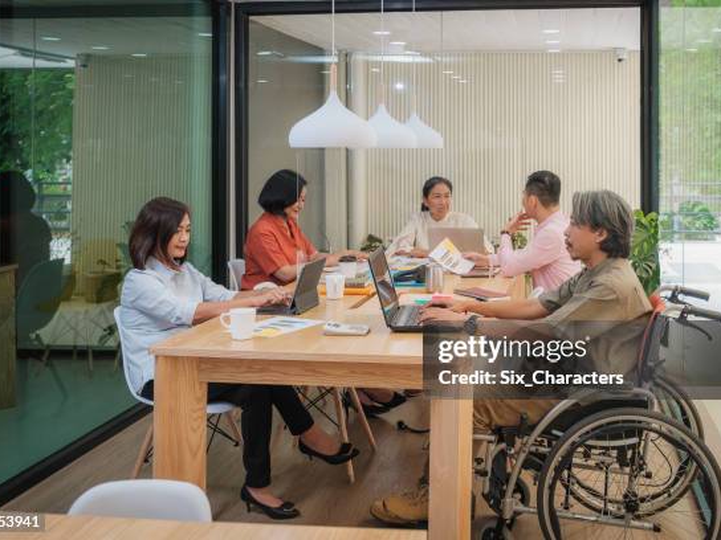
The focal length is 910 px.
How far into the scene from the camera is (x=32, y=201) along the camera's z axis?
3874 millimetres

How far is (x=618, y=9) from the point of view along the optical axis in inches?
239

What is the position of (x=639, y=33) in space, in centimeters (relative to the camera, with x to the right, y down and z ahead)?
(186, -158, 608)

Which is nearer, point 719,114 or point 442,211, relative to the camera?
point 719,114

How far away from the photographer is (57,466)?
4152 mm

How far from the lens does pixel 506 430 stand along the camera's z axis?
3129 millimetres

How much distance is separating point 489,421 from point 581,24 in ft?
12.6

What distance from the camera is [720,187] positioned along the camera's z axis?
2.99 meters

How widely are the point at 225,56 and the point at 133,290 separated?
3407mm

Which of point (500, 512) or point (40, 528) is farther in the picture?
point (500, 512)

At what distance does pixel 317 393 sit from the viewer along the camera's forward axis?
5.73 metres

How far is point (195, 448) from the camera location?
3.05 metres

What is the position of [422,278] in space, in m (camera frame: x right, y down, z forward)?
(0.32, 0.04, 4.69)

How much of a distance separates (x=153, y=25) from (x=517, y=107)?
2476mm

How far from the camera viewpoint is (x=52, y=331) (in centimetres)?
409

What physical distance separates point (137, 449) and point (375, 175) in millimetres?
2718

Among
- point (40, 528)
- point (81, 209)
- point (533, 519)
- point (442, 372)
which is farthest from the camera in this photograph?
point (81, 209)

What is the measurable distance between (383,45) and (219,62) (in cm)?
116

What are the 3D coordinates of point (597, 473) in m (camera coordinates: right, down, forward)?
(0.99, 0.85, 3.80)

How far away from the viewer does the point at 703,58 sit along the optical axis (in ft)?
10.6

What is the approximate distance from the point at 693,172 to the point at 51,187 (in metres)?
2.72

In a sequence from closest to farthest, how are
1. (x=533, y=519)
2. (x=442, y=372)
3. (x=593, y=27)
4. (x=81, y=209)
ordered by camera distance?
(x=442, y=372) → (x=533, y=519) → (x=81, y=209) → (x=593, y=27)

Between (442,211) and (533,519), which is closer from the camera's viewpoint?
(533,519)
